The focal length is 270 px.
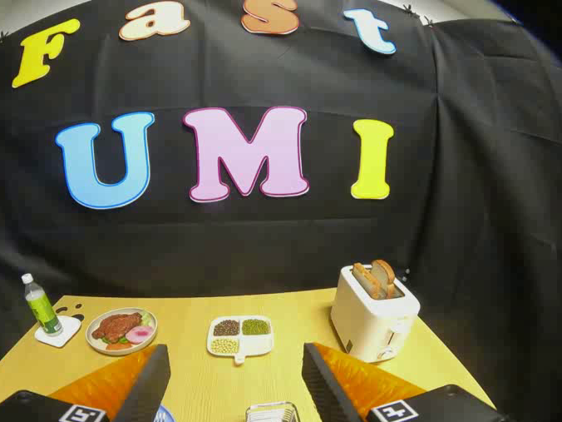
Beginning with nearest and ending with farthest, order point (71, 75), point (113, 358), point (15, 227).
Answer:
point (113, 358) → point (71, 75) → point (15, 227)

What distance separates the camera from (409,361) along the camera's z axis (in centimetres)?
46.6

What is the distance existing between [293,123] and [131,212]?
0.58 meters

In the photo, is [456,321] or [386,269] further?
[456,321]

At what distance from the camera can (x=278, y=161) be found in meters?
0.79

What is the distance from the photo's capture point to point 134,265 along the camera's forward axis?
775 mm

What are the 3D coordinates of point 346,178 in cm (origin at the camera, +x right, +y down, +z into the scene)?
(20.9, -12.1, 85.1)

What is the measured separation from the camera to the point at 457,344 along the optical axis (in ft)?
2.72

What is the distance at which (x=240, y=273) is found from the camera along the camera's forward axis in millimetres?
852

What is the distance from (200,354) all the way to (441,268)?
0.94 meters

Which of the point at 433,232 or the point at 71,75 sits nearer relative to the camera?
the point at 71,75

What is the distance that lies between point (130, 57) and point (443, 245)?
1.32m

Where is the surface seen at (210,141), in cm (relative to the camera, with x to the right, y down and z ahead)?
(-19.3, -23.1, 74.1)

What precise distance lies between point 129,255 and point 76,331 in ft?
1.10

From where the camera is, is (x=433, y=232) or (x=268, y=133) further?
(x=433, y=232)

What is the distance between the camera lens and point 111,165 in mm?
694

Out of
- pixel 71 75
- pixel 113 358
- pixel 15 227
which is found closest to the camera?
pixel 113 358

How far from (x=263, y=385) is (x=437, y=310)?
865 mm

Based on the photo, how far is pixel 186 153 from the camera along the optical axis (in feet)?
2.42

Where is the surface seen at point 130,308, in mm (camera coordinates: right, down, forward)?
(-433, 320, 658)

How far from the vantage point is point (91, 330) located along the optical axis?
522 mm

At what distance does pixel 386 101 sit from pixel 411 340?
0.83 m

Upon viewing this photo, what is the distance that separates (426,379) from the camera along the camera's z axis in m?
0.40
